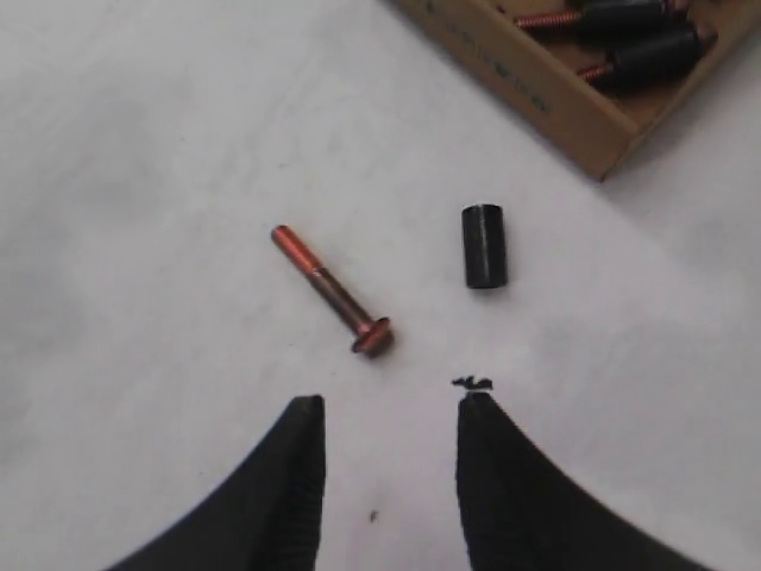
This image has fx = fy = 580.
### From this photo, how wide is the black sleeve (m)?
0.017

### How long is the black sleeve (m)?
0.035

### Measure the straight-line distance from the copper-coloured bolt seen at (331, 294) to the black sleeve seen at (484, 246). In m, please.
0.066

